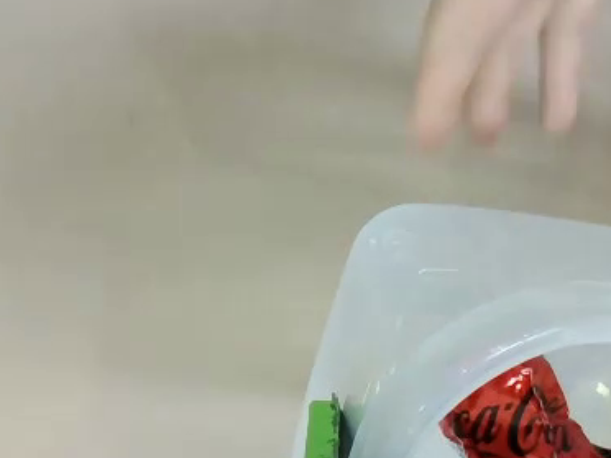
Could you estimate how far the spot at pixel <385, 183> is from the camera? The estimated depth of the spot at pixel <385, 183> from the camera is 35.8 cm.
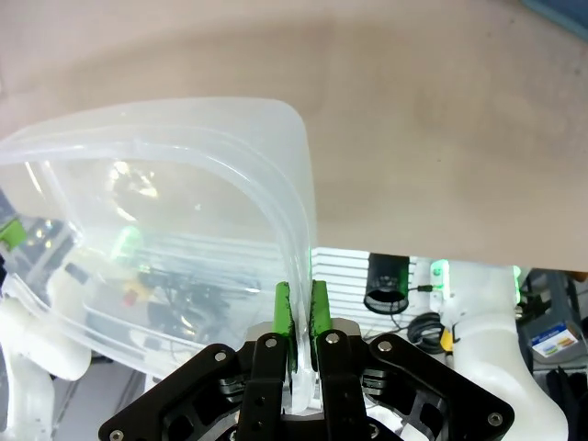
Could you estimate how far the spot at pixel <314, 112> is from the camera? The estimated depth of the spot at pixel <314, 112> from the camera is 30.1 cm.
